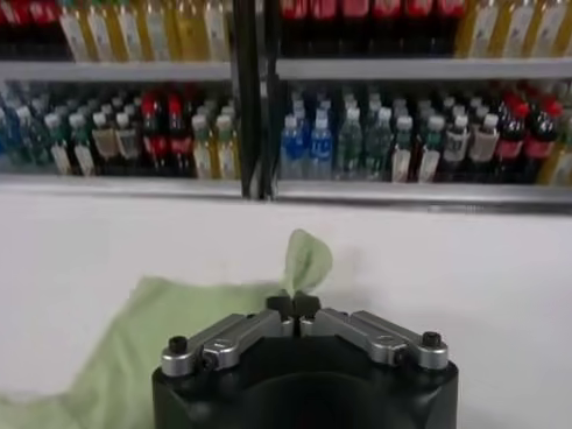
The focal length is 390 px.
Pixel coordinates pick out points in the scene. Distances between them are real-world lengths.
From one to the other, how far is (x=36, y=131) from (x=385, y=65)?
976 millimetres

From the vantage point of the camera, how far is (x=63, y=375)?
0.195 meters

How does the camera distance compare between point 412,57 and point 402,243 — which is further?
point 412,57

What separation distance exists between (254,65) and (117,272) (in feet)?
2.372

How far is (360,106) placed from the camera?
1095 millimetres

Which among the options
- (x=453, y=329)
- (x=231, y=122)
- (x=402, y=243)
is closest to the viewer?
(x=453, y=329)

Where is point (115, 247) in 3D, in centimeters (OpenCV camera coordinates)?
(-12.2, 2.4, 27.6)

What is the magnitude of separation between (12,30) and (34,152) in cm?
32.6

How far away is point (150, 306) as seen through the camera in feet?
0.813

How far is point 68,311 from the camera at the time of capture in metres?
0.228

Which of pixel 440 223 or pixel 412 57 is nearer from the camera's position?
pixel 440 223

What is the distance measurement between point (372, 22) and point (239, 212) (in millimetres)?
776

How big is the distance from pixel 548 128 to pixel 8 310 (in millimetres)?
1130

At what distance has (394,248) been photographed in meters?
0.269

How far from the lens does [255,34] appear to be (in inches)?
32.76

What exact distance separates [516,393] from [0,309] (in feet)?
0.946

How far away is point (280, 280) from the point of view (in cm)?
26.1

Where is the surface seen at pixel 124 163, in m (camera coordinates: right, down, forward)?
(-0.476, -0.148, 1.130)

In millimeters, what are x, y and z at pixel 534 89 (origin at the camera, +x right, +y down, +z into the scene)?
(673, -339, 1049)

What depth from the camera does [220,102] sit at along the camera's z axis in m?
1.157

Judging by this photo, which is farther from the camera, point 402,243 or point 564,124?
point 564,124

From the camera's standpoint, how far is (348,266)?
0.256 metres

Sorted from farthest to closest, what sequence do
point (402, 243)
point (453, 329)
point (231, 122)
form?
point (231, 122), point (402, 243), point (453, 329)
